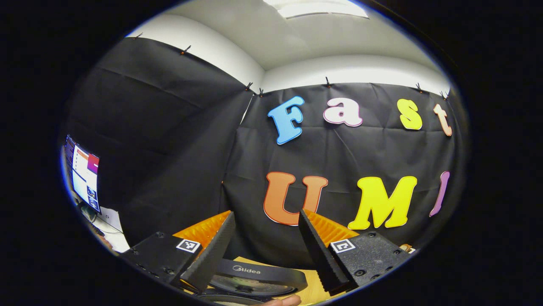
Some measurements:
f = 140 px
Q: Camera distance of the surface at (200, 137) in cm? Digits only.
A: 71
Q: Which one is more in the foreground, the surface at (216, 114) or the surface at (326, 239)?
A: surface at (326, 239)
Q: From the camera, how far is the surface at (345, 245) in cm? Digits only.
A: 6
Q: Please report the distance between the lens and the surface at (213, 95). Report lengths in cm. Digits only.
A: 73
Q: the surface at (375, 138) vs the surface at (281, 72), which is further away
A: surface at (281, 72)
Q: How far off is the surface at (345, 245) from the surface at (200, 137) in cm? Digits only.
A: 82
